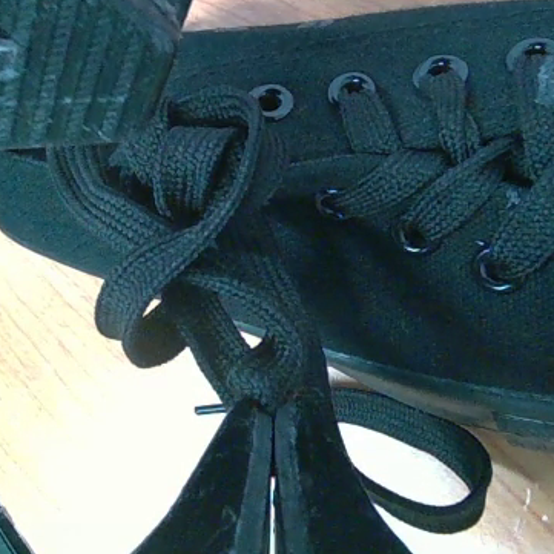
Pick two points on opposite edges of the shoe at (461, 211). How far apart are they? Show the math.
Actual span ≈ 8.3 cm
Endpoints: (461, 6), (461, 422)
Span in the image = 422 - 6 = 416 px
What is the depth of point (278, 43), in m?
0.13
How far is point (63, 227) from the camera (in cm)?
16.1
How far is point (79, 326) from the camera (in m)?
0.20
